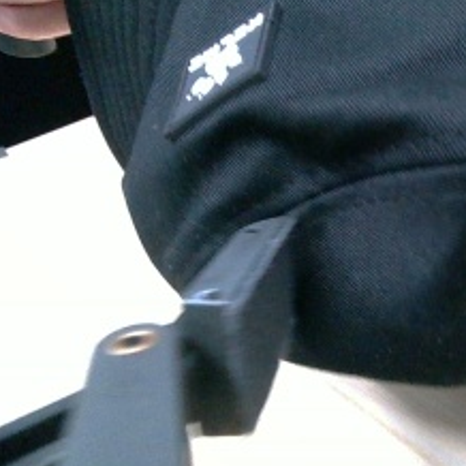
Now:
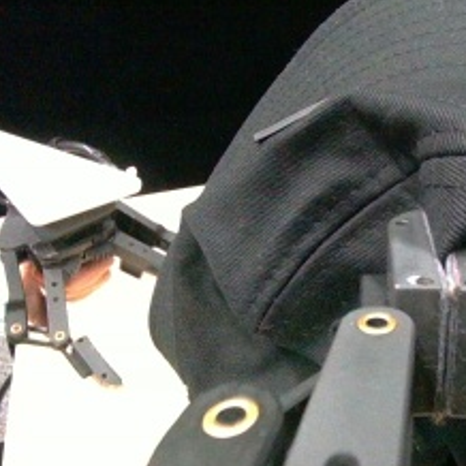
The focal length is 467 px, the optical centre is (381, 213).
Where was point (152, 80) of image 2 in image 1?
[24, 101]
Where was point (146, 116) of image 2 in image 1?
hidden
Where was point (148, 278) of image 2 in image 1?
[60, 167]
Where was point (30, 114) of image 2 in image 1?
out of view
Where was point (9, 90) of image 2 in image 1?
out of view
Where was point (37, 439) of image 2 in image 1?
out of view
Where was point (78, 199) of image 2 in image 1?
out of view
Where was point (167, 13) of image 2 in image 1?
hidden
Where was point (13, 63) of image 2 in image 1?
out of view
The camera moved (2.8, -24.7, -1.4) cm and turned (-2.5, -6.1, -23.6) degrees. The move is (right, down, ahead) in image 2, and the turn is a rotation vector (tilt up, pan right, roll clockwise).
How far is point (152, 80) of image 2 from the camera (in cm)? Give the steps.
Match in image 1: (24, 101)
Lens distortion: too large to triangulate
Depth ≈ 105.9 cm
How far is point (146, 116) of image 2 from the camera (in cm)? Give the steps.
Match in image 1: hidden, so can't triangulate
Depth ≈ 109.4 cm
